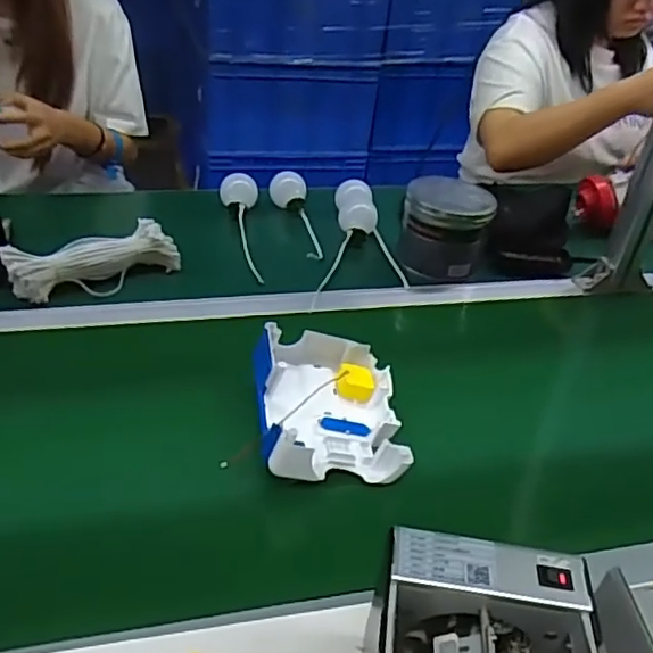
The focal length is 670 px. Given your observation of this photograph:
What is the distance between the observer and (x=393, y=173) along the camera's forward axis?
2.213 metres

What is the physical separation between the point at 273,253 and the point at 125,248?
0.282 m

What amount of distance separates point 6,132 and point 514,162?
2.696 ft

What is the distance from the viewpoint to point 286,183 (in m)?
1.088

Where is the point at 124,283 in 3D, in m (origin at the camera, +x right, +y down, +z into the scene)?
(-0.278, -0.059, 0.926)

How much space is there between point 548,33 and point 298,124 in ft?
3.068

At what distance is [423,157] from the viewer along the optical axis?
2150 mm

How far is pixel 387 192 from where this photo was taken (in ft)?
3.653

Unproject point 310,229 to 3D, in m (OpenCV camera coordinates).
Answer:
(-0.026, -0.152, 1.048)

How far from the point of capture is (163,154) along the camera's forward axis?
260.1cm

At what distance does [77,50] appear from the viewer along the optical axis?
3.834 ft

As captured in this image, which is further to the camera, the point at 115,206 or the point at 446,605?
the point at 115,206

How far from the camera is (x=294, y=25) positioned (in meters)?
1.847

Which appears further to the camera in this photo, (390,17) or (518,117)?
(390,17)

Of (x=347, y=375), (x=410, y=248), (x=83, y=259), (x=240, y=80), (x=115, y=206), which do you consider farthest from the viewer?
(x=240, y=80)

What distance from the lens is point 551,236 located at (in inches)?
42.29

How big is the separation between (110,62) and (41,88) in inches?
5.03

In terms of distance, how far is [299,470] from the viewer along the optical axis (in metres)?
0.616

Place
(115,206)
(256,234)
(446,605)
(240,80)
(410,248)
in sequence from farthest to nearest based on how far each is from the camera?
(240,80) → (115,206) → (256,234) → (410,248) → (446,605)

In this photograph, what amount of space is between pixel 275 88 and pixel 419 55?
1.479 feet

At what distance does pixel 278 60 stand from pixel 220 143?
0.282 meters

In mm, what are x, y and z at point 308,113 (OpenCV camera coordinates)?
(-53, -638, 2010)

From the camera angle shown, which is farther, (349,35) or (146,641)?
(349,35)
